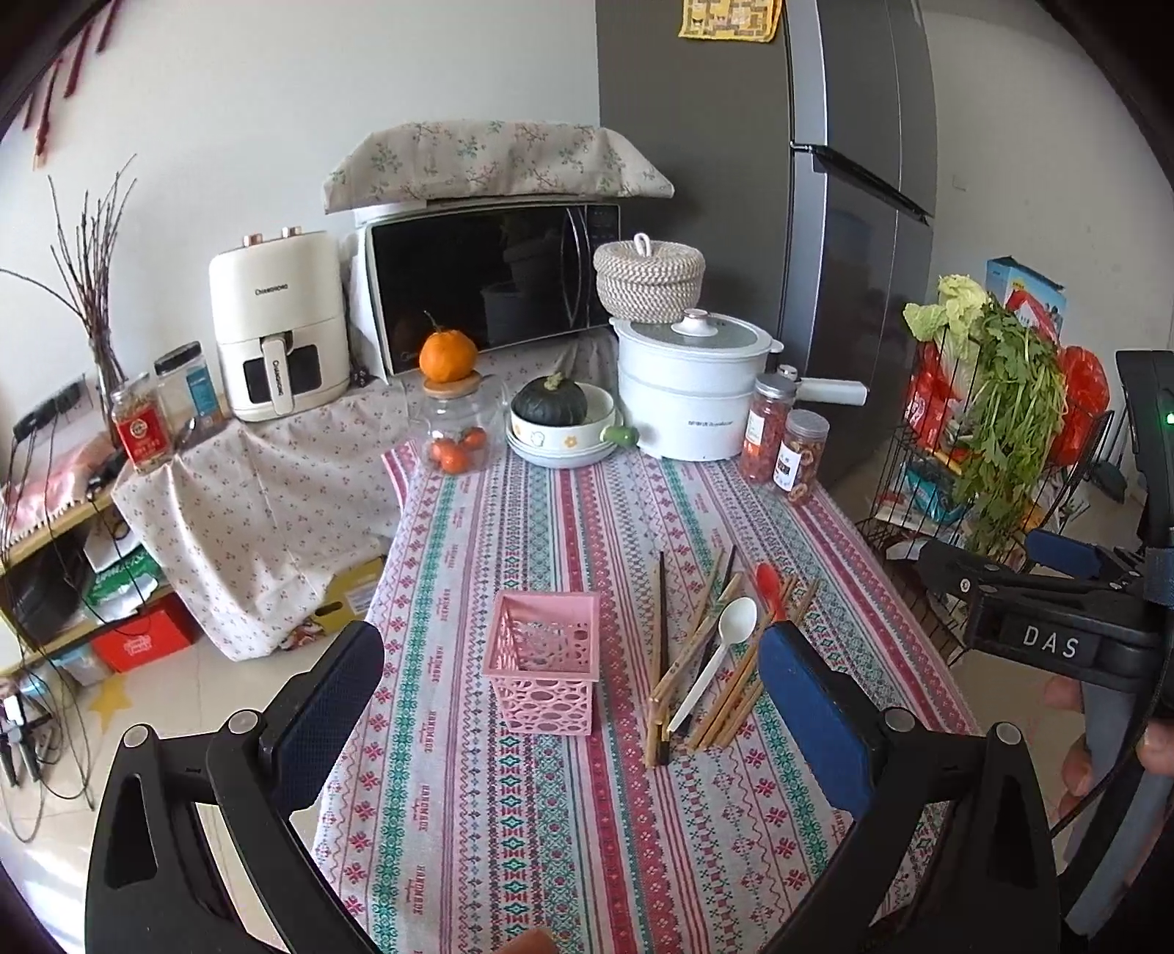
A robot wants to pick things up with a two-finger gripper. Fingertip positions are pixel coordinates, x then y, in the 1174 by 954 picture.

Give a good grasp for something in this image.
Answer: [[483, 680], [608, 668]]

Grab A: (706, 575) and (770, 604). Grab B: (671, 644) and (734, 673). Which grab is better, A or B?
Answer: B

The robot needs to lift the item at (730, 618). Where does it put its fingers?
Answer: [[679, 640], [732, 669]]

